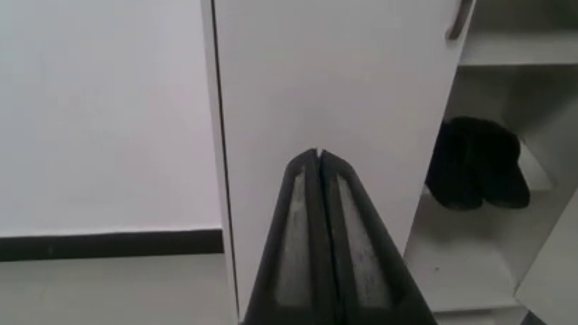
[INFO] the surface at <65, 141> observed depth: 780mm
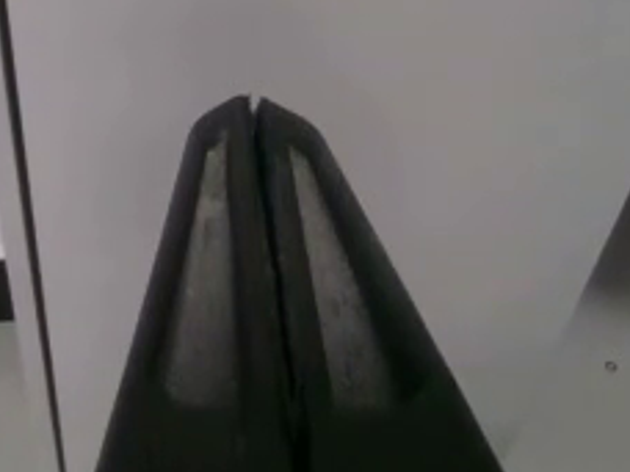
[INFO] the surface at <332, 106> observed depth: 297mm
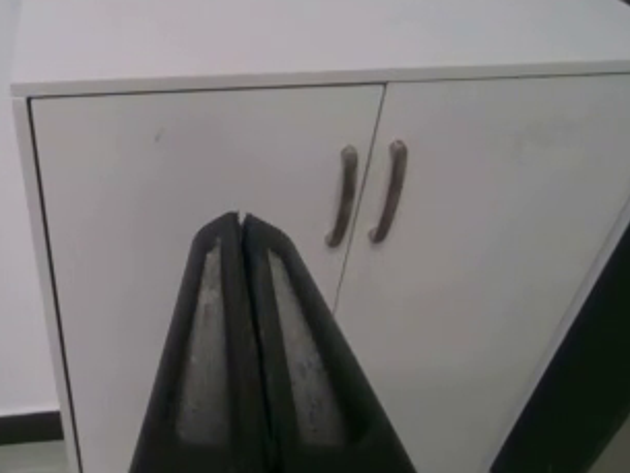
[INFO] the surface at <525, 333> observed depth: 693mm
